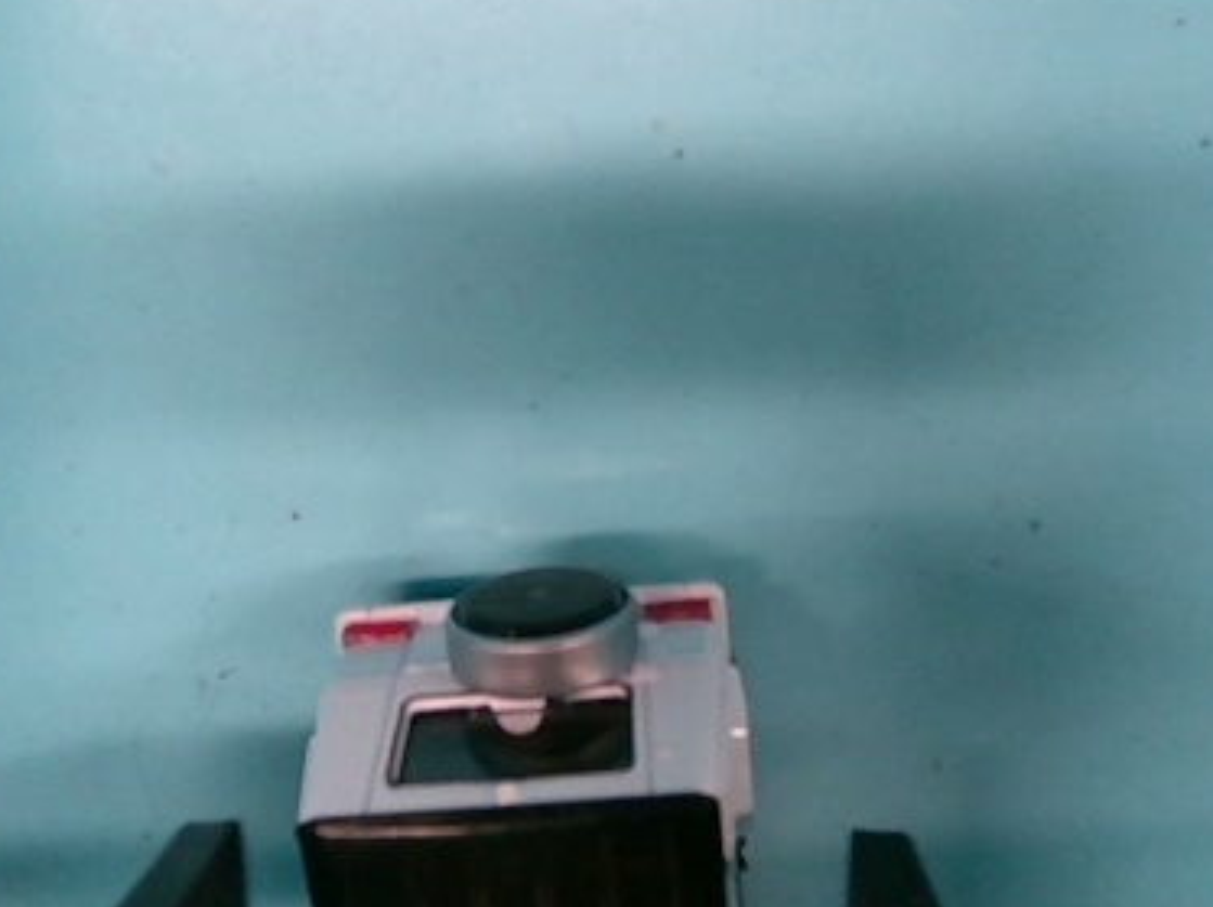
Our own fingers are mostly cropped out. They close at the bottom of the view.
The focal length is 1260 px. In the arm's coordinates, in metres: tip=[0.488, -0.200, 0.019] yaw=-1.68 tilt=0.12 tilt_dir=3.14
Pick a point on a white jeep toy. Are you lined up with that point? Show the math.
White jeep toy: pixel (538, 892)
Spot straight below the gripper: (556, 882)
Error right in the image ≈ 0.000 m
Error up in the image ≈ 0.020 m
Image right, in the arm's axes = (cos(yaw), sin(yaw)) = (cos(-1.68), sin(-1.68)) = (-0.109, -0.994)
Image up, in the arm's axes = (-sin(yaw), cos(yaw)) = (0.994, -0.109)
Move = error right × image right + error up × image up = 0.000 × (-0.109, -0.994) + 0.020 × (0.994, -0.109) = (0.020, -0.002) m
Goal = tip + move = (0.488, -0.200) + (0.020, -0.002) = (0.508, -0.202) m
Length of the move = √(0.020² + (-0.002)²) = 0.02010 m
Lined up (within 0.02 m)? 0.02010 ≥ 0.02, so no
